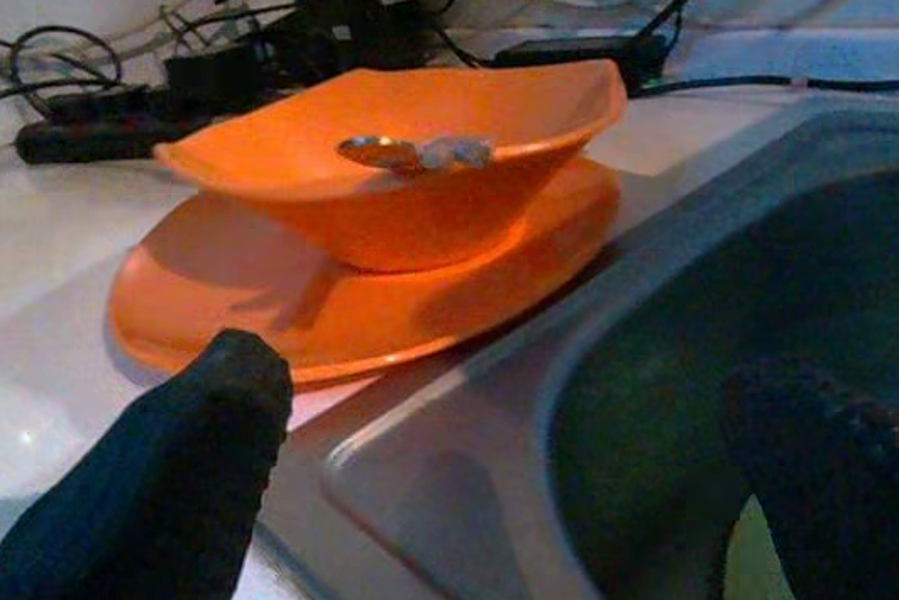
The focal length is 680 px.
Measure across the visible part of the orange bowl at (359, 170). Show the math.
Physical size ≈ 14.4 cm
Endpoints: (182, 177), (563, 163)
Apparent size = √((563 − 182)² + (177 − 163)²) = 381 px
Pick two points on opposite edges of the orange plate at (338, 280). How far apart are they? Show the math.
Physical size ≈ 20.2 cm
Endpoints: (111, 303), (595, 255)
Apparent size = √((595 − 111)² + (303 − 255)²) = 486 px
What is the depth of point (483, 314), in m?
0.24
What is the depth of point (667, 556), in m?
0.32
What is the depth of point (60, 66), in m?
0.67
